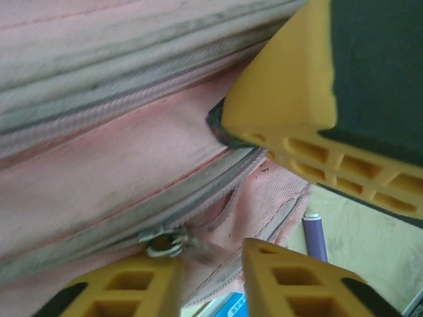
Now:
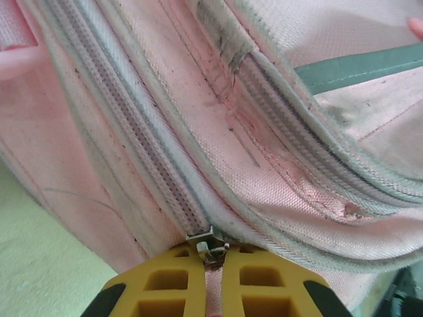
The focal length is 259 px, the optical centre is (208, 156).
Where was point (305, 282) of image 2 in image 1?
on the gripper
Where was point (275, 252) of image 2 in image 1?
moved
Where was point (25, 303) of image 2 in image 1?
out of view
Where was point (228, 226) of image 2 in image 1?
moved
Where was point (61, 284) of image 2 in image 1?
out of view
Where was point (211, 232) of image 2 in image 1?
moved
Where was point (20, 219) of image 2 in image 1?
out of view
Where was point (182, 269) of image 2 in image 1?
on the gripper
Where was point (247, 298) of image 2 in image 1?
on the gripper
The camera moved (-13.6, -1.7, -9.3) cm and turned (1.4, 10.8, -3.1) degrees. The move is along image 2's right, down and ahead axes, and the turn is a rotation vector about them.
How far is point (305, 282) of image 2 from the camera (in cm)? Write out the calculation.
Same point in image 1: it moves with the camera, so can't triangulate
Estimated depth ~ 6.2 cm
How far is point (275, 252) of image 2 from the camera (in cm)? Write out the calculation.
Same point in image 1: it moved, so can't triangulate
Estimated depth ~ 8.1 cm
